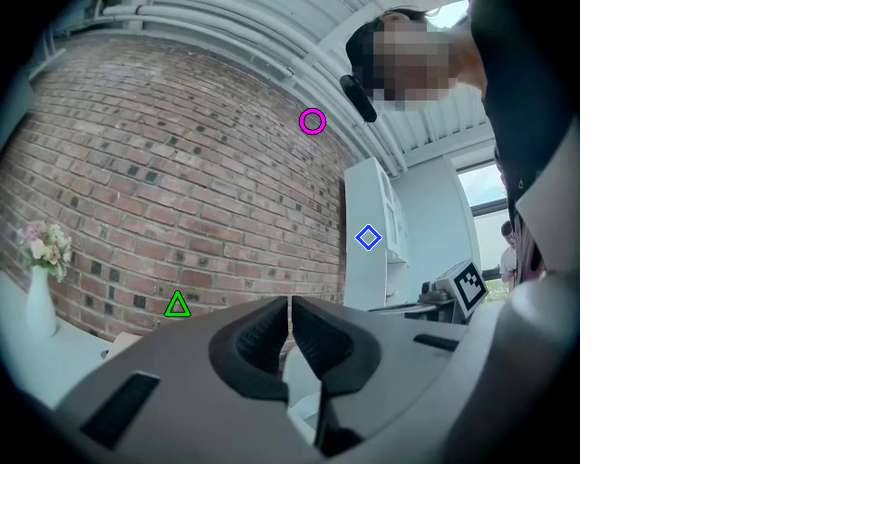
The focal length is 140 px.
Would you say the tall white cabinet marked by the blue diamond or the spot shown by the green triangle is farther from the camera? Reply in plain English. My answer is the tall white cabinet marked by the blue diamond.
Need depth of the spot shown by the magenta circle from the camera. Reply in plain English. About 43.1 inches from the camera.
